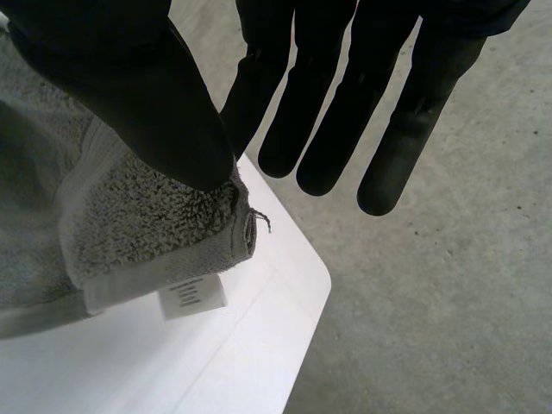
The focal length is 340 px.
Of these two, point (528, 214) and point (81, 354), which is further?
point (528, 214)

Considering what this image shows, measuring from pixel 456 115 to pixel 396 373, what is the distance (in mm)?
601

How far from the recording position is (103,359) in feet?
1.050

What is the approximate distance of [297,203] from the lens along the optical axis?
762 millimetres

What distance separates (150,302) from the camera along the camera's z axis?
1.274 feet

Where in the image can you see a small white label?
[194, 297]

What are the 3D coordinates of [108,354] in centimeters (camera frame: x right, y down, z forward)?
(-15.9, 14.5, 32.5)

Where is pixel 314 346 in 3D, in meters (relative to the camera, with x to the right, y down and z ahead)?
(0.106, 0.364, 0.869)

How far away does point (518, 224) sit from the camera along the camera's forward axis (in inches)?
24.21

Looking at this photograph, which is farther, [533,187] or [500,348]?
[500,348]

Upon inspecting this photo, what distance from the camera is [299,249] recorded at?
0.723m

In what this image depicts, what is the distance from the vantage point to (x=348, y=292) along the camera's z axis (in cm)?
78.7

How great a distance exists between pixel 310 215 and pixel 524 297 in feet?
1.464

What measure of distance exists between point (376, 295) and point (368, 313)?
0.178 feet

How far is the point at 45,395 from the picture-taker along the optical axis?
274 millimetres

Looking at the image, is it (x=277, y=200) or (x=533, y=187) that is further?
(x=277, y=200)

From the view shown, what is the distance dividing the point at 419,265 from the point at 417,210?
0.120 m

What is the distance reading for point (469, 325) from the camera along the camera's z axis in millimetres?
706
